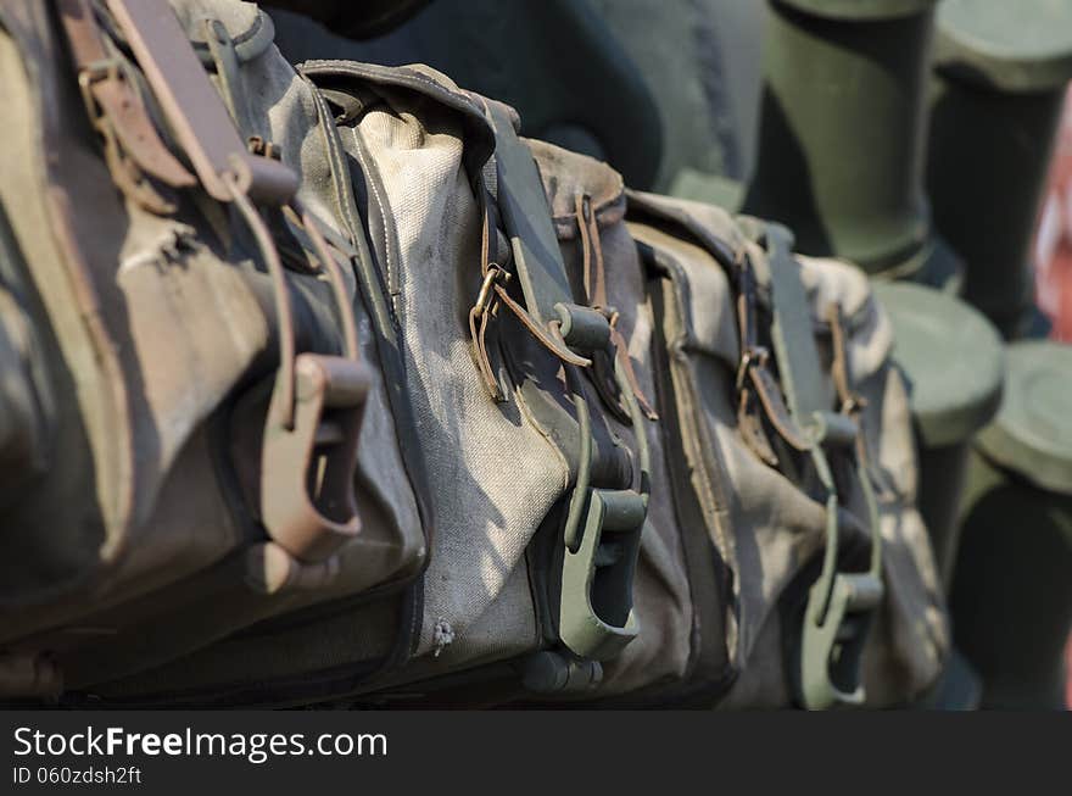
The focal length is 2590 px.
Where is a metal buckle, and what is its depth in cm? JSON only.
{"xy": [604, 518], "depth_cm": 134.7}
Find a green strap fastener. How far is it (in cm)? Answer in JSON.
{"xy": [833, 437], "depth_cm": 163.9}
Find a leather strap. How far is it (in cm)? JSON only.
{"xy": [601, 305], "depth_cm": 146.7}
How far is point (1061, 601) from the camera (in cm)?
230.8
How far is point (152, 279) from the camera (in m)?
1.146
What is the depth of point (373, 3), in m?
1.668
